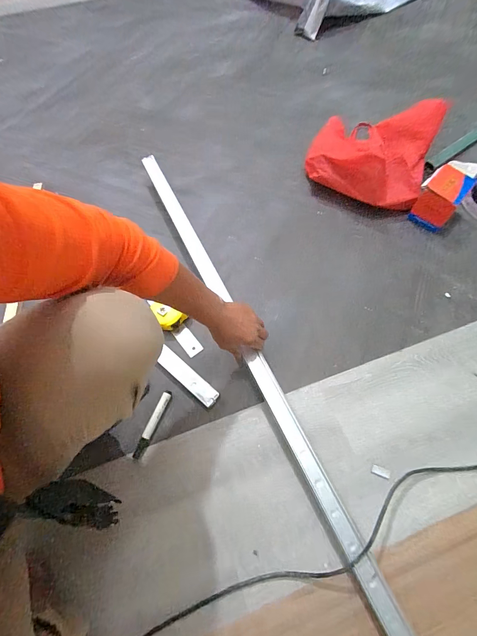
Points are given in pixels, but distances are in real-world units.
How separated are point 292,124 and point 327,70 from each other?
33.3cm

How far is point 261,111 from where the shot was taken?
3.456 ft

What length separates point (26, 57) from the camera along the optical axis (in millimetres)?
1280

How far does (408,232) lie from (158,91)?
1.094 meters

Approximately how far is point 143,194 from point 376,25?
130.9cm

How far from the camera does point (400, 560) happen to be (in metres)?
0.504

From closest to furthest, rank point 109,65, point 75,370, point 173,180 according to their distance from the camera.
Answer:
1. point 75,370
2. point 173,180
3. point 109,65

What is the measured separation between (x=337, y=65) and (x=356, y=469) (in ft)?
4.634

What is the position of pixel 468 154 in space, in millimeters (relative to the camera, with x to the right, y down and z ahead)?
(739, -525, 957)

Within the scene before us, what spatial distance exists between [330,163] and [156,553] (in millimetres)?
985

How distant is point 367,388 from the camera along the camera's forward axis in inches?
25.38

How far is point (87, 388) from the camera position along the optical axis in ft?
1.039

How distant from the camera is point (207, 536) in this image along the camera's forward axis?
1.777ft

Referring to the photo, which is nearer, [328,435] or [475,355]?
[328,435]

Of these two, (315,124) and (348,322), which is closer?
(348,322)

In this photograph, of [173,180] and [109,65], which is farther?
[109,65]

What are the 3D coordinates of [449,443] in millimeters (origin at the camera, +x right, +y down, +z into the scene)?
(413, 246, 582)

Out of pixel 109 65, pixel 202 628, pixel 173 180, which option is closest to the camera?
pixel 202 628

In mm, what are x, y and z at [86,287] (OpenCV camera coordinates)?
(-178, -35, 348)

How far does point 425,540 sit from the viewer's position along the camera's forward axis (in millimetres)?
519

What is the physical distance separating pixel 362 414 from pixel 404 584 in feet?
0.891

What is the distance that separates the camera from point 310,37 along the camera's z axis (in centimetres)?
127.0

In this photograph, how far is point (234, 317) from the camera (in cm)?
56.3
